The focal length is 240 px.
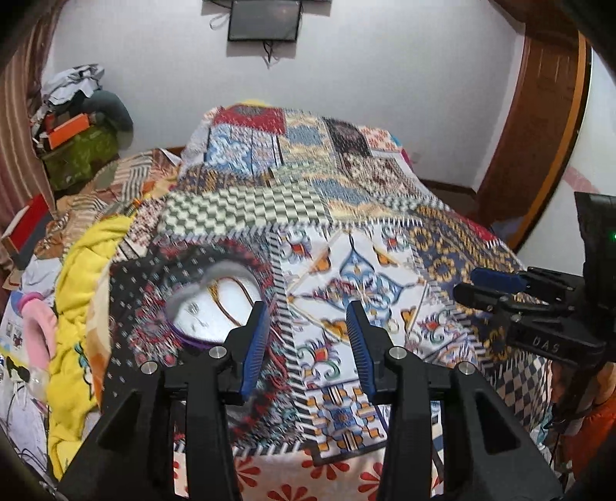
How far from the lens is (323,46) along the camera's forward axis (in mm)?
1034

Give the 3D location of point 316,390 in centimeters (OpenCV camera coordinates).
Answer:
(0.6, 12.4, 18.1)

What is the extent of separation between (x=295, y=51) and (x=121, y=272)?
1.449 meters

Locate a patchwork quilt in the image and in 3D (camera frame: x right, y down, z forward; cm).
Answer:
(346, 216), at (5.7, -4.9, 35.2)

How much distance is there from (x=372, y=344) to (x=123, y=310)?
0.292m

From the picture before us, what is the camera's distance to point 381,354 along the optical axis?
0.076 m

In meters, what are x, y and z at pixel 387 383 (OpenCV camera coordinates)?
(0.025, 0.042, 0.063)

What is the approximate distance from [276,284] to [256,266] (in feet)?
0.116

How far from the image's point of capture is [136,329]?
18.9 centimetres

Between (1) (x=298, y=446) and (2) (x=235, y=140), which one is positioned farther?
(2) (x=235, y=140)

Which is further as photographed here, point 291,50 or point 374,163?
point 291,50

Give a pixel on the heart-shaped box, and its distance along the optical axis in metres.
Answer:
(180, 335), 0.171 metres

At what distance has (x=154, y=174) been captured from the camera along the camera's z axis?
777 mm

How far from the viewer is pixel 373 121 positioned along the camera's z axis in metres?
1.443

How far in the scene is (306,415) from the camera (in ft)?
0.524

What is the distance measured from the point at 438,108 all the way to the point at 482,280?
71.94 inches

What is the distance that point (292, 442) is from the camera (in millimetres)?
139

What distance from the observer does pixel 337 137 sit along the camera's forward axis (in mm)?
727
